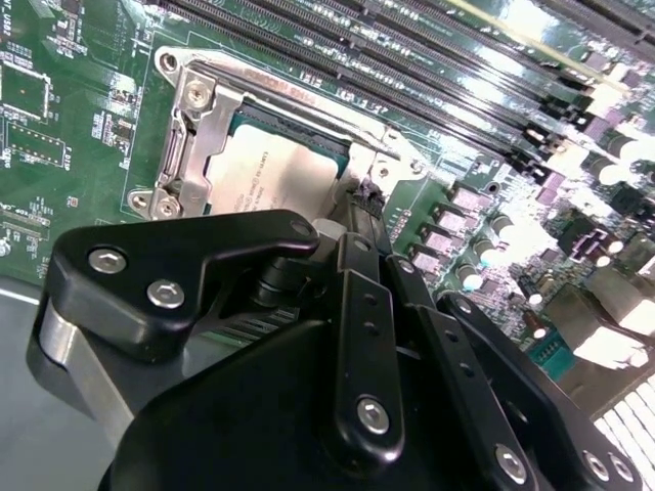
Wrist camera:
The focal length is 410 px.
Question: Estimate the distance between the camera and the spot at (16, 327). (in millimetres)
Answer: 168

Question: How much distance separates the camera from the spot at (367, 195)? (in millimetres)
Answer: 153

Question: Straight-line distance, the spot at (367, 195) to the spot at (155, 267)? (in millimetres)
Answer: 93

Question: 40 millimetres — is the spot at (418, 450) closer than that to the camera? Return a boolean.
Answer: false

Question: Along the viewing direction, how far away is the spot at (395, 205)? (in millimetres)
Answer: 161

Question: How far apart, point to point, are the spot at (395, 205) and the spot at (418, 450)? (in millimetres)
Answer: 106

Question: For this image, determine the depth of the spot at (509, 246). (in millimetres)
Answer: 171

